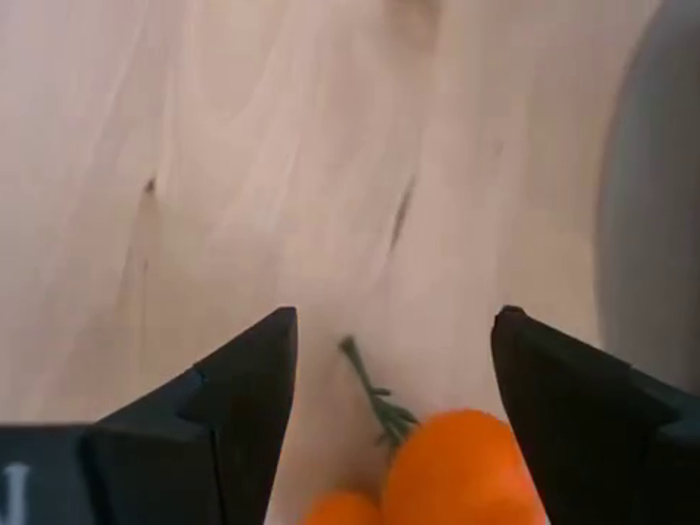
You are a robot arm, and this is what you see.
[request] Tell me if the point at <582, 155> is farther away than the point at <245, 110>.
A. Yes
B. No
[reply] A.
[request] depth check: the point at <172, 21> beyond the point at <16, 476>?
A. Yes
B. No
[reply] A.
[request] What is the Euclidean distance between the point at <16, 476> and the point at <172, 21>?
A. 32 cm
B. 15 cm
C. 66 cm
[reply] B.
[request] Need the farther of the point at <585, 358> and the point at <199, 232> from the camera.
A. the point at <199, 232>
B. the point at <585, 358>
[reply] A.
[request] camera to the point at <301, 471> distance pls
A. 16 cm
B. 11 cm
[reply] A.
